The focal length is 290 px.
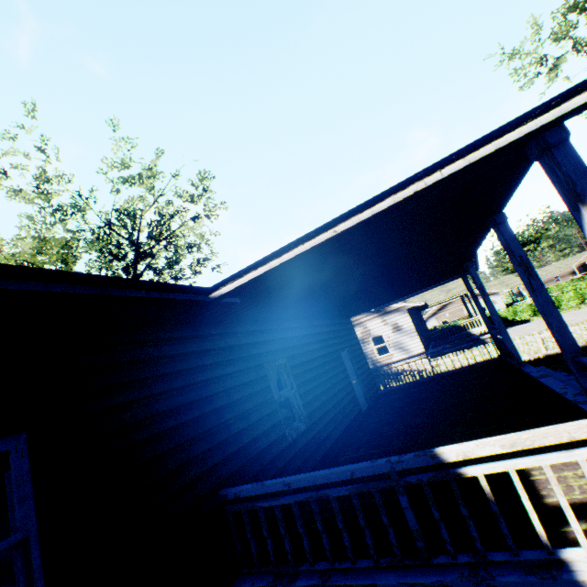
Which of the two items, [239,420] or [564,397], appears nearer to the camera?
[239,420]

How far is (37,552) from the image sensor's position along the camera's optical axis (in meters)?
2.35

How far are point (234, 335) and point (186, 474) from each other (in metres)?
2.48

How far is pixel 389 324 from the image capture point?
20.7 metres

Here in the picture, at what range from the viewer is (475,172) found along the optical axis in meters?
2.97

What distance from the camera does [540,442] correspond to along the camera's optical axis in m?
2.54

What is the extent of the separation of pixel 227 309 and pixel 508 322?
39746 millimetres

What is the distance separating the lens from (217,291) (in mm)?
3490

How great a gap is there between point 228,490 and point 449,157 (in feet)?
15.0

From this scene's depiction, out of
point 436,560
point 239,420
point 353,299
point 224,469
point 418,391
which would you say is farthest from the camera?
point 418,391

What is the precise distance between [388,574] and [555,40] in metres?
29.6

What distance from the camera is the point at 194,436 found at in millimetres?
4031

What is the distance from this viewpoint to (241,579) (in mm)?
3680

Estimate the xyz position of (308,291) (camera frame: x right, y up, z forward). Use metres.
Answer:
(0.28, 0.04, 5.45)

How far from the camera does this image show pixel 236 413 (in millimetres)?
4883

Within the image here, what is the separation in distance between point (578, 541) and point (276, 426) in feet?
13.8

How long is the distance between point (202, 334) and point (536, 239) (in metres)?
69.7

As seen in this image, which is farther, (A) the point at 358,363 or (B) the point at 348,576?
(A) the point at 358,363

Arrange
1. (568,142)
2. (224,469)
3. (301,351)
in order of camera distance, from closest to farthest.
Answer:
(568,142) < (224,469) < (301,351)

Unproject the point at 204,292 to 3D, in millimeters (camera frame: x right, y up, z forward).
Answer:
(-1034, 16, 3430)

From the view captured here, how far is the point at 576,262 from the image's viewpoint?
68688 mm

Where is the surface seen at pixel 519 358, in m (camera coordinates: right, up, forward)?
(6.64, -1.90, 8.62)

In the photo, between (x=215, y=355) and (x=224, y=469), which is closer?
(x=224, y=469)
